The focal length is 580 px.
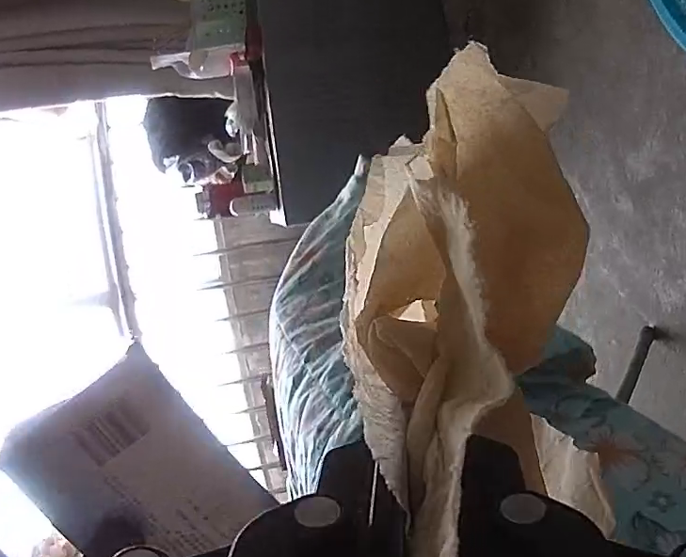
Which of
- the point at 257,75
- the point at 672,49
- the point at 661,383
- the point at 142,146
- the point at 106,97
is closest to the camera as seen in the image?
the point at 672,49

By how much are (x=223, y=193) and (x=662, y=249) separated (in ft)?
3.314

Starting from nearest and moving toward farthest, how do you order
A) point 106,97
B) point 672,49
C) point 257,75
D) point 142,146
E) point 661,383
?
point 672,49 → point 661,383 → point 257,75 → point 106,97 → point 142,146

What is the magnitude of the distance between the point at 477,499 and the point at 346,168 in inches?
43.92

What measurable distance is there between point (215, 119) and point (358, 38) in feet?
1.924

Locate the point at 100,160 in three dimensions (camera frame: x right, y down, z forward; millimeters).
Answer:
(-1058, -494, 2318)

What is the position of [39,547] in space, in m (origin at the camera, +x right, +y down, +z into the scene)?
(-1.366, 1.176, 2.111)

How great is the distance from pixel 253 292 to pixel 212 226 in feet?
1.139

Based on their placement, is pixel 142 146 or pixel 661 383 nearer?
pixel 661 383

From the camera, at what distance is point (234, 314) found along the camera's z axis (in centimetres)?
258.5

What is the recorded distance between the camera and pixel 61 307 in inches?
101.47

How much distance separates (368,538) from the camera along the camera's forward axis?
8.2 cm

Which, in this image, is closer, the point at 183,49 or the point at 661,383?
the point at 661,383

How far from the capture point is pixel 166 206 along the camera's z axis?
243.6 centimetres

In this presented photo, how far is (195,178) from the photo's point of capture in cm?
166.6

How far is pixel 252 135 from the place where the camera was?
1.250 metres

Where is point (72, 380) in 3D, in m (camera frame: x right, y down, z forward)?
(-1.342, 0.505, 2.619)

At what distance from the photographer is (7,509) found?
2.602 m

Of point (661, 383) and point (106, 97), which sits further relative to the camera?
point (106, 97)

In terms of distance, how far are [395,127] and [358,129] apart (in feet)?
0.259

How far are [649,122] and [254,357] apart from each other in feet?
7.287

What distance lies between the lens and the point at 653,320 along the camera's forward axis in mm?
702

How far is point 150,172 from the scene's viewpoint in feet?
7.848
